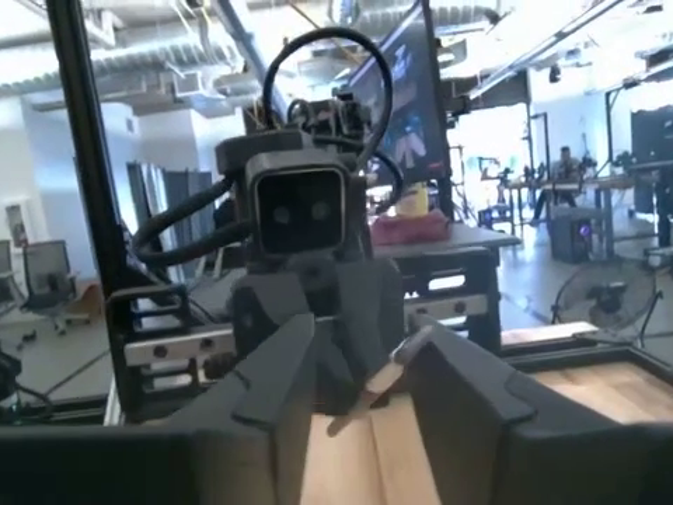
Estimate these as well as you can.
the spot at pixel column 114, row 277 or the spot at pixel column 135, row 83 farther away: spot at pixel column 135, row 83
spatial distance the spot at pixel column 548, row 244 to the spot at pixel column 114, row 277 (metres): 4.71
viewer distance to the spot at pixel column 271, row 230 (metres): 0.22
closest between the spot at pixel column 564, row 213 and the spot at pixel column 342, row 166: spot at pixel column 342, row 166
